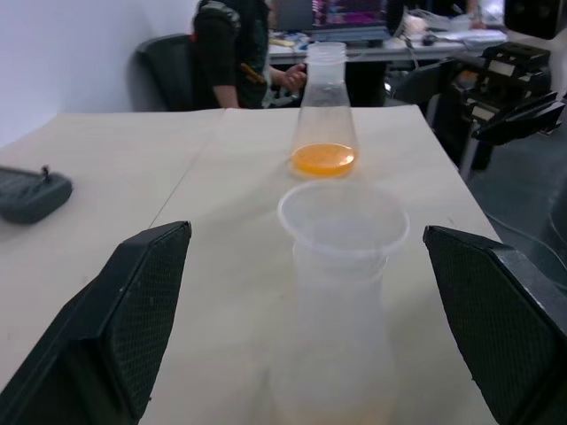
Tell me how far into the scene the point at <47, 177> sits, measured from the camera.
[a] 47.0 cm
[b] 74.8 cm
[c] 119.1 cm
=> a
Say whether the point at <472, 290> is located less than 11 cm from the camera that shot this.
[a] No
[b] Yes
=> b
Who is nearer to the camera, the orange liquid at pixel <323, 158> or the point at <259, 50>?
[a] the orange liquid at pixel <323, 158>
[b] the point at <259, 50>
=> a
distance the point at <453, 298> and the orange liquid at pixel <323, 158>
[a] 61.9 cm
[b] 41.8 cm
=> b
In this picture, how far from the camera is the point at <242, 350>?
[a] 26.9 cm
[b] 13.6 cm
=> a
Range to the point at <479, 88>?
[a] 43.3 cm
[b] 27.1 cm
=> b
